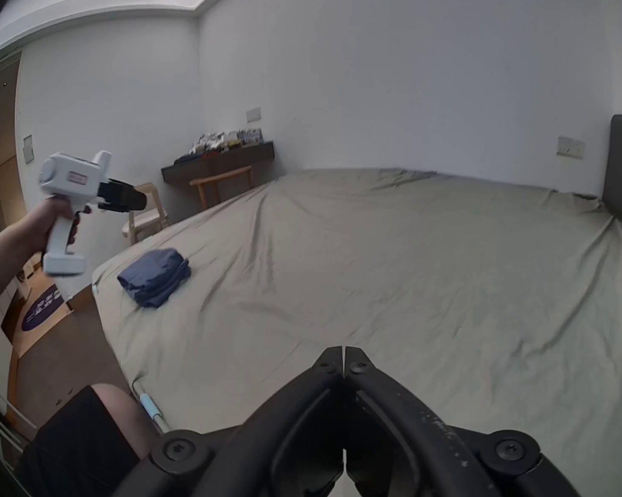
Between the spot at pixel (348,56) and the spot at pixel (467,232), the lens is nearest to the spot at pixel (467,232).
Between the spot at pixel (494,383) and the spot at pixel (348,167), the lens is nearest to the spot at pixel (494,383).
Between the spot at pixel (244,348) and the spot at pixel (327,131), the lens is nearest to the spot at pixel (244,348).
Seen from the camera, the spot at pixel (518,185) lies at a depth of 92.9 cm.
The vector from the spot at pixel (518,185) to the spot at pixel (327,131) has a length of 122.9 cm.
